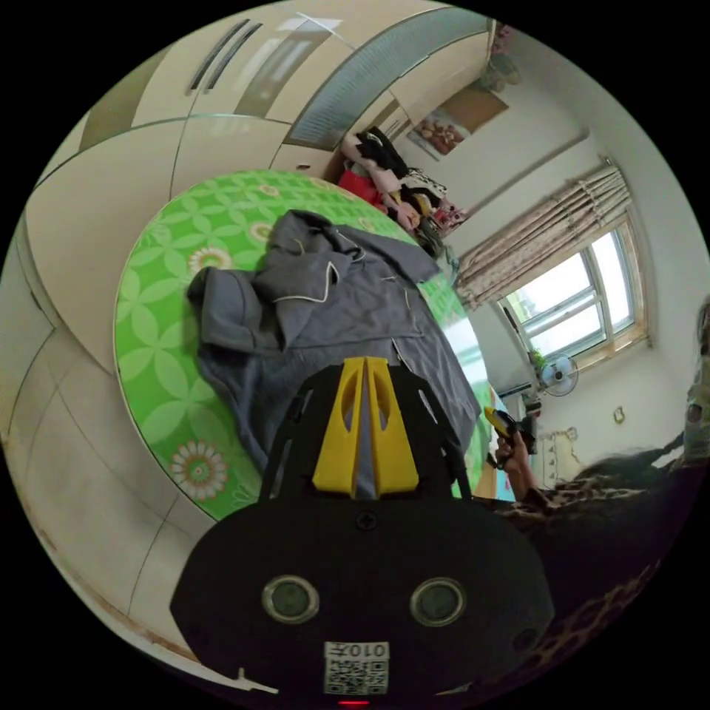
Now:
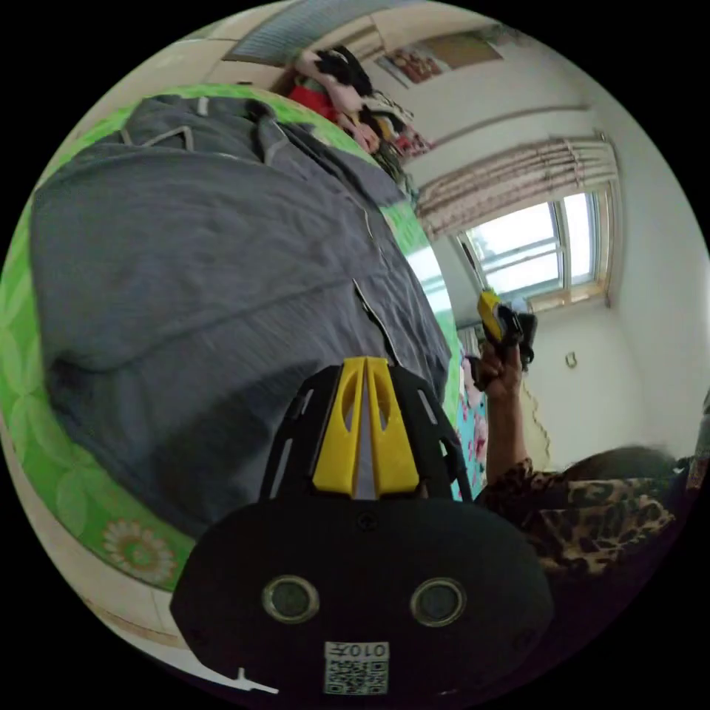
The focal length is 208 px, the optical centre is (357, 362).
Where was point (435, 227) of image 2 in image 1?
[477, 295]
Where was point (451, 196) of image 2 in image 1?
[488, 262]
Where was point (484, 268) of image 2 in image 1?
[527, 330]
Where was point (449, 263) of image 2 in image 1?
[490, 330]
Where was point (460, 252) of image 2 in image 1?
[502, 317]
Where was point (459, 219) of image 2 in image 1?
[498, 284]
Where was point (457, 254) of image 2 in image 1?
[500, 319]
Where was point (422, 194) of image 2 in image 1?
[462, 263]
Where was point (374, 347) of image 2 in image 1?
hidden
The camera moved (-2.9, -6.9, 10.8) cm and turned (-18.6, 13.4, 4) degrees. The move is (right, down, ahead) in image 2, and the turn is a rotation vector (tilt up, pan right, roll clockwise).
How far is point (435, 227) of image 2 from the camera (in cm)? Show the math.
Match in image 1: (477, 295)
Lens distortion: too large to triangulate
Depth by eye ≈ 187.5 cm
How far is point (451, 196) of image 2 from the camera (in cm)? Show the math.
Match in image 1: (488, 262)
Lens distortion: too large to triangulate
Depth by eye ≈ 149.4 cm
